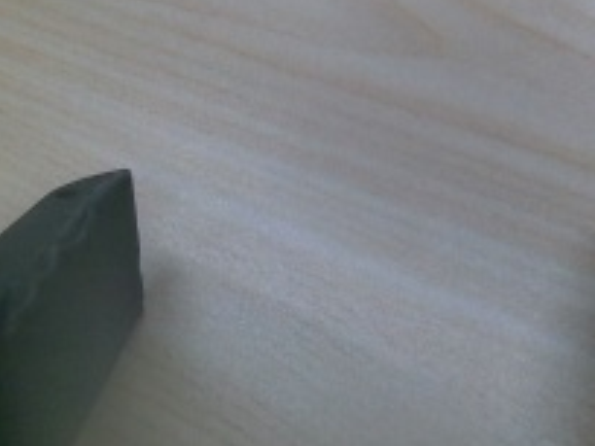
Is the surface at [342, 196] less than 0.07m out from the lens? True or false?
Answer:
False.
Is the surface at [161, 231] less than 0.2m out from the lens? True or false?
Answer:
True.
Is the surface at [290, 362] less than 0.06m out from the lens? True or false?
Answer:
False.
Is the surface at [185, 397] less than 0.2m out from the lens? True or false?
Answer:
True.
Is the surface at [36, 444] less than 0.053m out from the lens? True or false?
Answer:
False.
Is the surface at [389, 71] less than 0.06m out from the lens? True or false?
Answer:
False.
